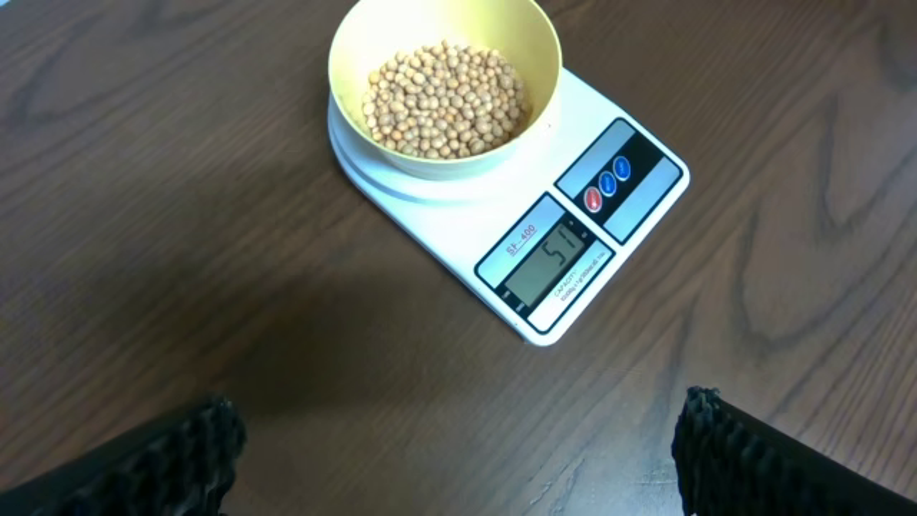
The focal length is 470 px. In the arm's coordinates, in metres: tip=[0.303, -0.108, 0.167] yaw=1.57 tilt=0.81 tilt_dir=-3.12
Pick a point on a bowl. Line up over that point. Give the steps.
Bowl: at (387, 26)
Where the gripper would land: (465, 428)
Offset right in the image ~ -0.044 m
Offset up in the image ~ 0.215 m
Image right, in the arm's axes = (cos(yaw), sin(yaw)) = (cos(1.57), sin(1.57)) = (0.001, 1.000)
Image up, in the arm's axes = (-sin(yaw), cos(yaw)) = (-1.000, 0.001)
Move = offset right * image right + offset up * image up = -0.044 * (0.001, 1.000) + 0.215 * (-1.000, 0.001) = (-0.215, -0.044) m
Target = tip + move = (0.303, -0.108) + (-0.215, -0.044) = (0.088, -0.152) m
Length of the move = sqrt((-0.215)**2 + (-0.044)**2) = 0.219 m
Already lined up (within 0.02 m)? 0.219 >= 0.02, so no
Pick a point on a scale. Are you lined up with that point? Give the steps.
Scale: at (533, 228)
Where the gripper would land: (465, 428)
Offset right in the image ~ 0.040 m
Offset up in the image ~ 0.110 m
Image right, in the arm's axes = (cos(yaw), sin(yaw)) = (cos(1.57), sin(1.57)) = (0.001, 1.000)
Image up, in the arm's axes = (-sin(yaw), cos(yaw)) = (-1.000, 0.001)
Move = offset right * image right + offset up * image up = 0.040 * (0.001, 1.000) + 0.110 * (-1.000, 0.001) = (-0.110, 0.040) m
Target = tip + move = (0.303, -0.108) + (-0.110, 0.040) = (0.193, -0.068) m
Length of the move = sqrt((-0.110)**2 + 0.040**2) = 0.117 m
Lined up (within 0.02 m)? 0.117 >= 0.02, so no
